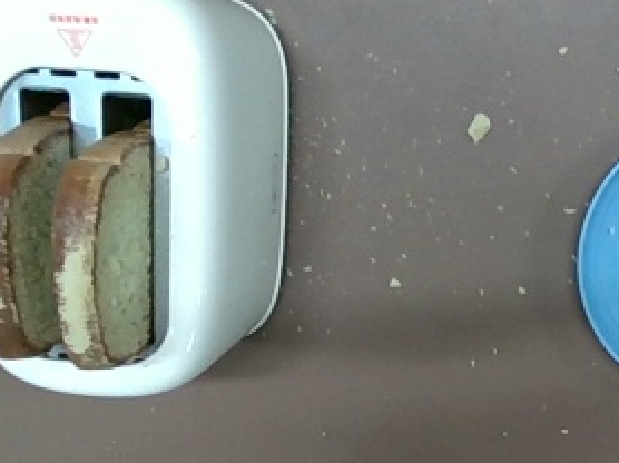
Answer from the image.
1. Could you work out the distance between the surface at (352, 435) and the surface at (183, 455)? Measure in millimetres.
The distance is about 127 millimetres.
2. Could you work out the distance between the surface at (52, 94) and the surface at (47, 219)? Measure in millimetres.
The distance is about 82 millimetres.
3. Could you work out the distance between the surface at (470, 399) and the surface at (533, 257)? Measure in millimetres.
The distance is about 113 millimetres.
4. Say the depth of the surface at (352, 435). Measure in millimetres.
Depth: 629 millimetres.
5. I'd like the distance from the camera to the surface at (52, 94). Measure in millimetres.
The surface at (52, 94) sits about 474 millimetres away.
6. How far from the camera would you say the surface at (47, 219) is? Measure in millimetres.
About 424 millimetres.
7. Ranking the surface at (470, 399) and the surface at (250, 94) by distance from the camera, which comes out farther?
I think the surface at (470, 399).
